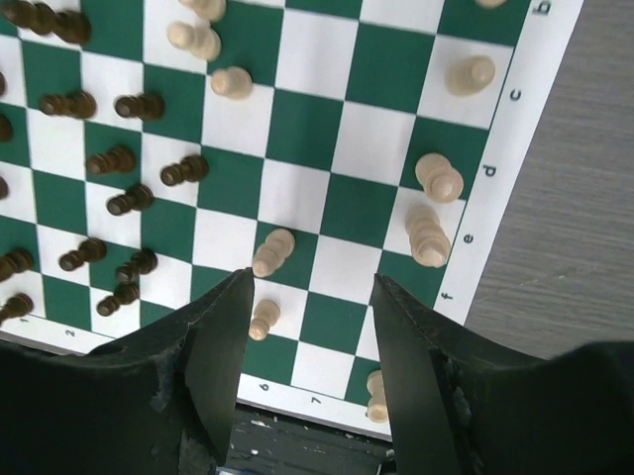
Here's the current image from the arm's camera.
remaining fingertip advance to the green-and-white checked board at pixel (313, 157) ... 0.085 meters
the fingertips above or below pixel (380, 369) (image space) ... above
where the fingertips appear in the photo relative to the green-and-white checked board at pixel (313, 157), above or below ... below
